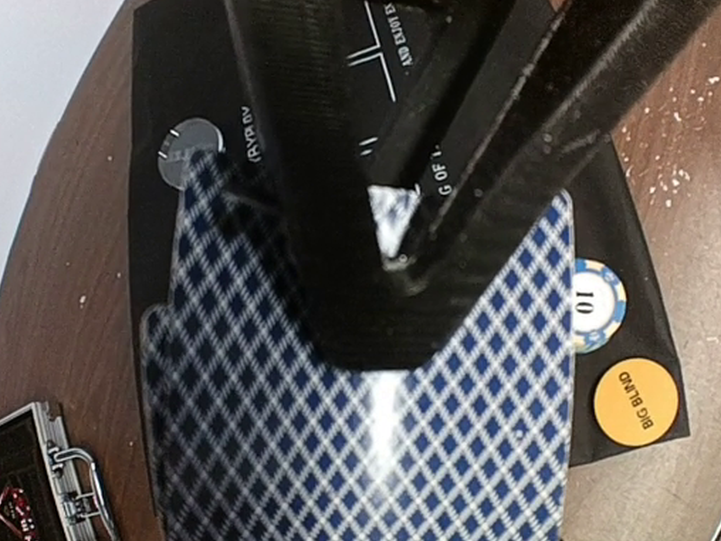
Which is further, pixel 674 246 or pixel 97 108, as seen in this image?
pixel 97 108

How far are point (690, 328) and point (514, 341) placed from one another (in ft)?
0.793

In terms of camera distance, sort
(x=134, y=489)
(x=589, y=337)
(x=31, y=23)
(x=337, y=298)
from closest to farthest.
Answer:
(x=337, y=298) < (x=589, y=337) < (x=134, y=489) < (x=31, y=23)

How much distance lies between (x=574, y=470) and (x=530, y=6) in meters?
0.310

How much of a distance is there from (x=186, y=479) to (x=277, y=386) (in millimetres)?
17

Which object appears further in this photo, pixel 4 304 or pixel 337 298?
pixel 4 304

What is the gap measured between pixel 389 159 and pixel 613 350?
21.0 cm

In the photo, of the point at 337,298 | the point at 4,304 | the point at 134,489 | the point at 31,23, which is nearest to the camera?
the point at 337,298

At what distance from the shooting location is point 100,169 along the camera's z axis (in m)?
0.416

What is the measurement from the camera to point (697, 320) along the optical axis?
9.03 inches

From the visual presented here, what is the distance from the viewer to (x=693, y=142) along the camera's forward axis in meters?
0.245

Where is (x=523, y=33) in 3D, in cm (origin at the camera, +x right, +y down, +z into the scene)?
(11.2, -16.6, 29.1)

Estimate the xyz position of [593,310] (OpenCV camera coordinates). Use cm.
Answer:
(10.8, 1.8, 20.3)

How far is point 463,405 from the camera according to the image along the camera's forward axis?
59mm

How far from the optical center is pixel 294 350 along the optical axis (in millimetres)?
59

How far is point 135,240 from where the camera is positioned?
1.224 feet

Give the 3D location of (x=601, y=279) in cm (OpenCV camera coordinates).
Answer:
(11.3, 0.4, 20.4)

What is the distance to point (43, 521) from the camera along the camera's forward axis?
0.360 m

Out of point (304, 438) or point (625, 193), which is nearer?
point (304, 438)

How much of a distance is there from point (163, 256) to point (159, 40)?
220 mm

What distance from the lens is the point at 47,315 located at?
16.19 inches

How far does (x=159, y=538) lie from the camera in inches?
12.80

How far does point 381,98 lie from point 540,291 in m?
0.286
